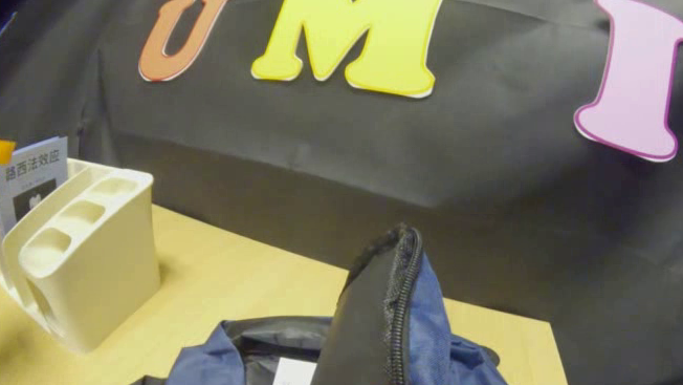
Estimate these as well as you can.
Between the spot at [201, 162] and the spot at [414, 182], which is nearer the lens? The spot at [414, 182]
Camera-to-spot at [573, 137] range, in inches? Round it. 16 inches
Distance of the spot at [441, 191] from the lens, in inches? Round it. 21 inches
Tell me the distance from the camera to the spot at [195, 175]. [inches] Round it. 29 inches
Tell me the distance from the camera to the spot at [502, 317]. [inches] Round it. 21 inches
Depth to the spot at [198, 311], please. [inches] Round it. 18 inches
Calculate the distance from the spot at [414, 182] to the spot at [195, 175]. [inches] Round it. 20 inches
